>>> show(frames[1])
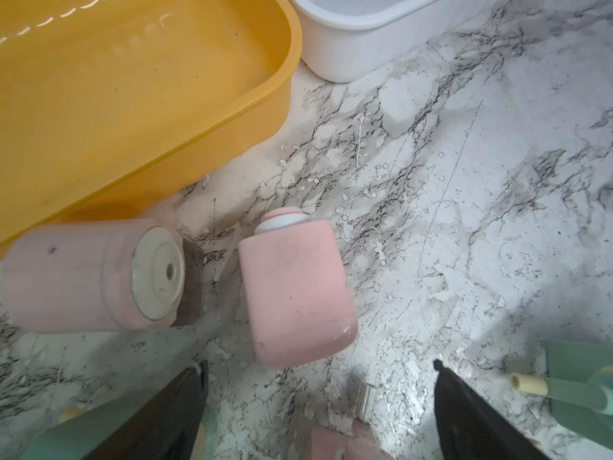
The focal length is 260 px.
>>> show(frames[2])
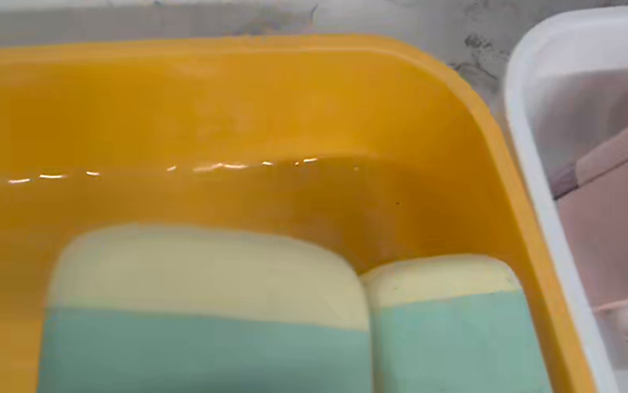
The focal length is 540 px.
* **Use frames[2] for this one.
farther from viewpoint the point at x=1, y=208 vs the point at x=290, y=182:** the point at x=290, y=182
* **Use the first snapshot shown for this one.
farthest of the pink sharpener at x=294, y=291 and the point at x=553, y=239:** the point at x=553, y=239
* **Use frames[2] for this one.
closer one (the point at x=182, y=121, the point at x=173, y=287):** the point at x=173, y=287
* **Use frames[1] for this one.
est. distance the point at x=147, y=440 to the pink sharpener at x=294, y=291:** 0.070 metres
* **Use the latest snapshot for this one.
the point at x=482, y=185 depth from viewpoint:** 0.223 metres
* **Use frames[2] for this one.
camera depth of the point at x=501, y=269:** 0.194 metres
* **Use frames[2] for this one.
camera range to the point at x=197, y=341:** 0.077 metres
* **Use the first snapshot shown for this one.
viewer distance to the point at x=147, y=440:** 0.065 metres
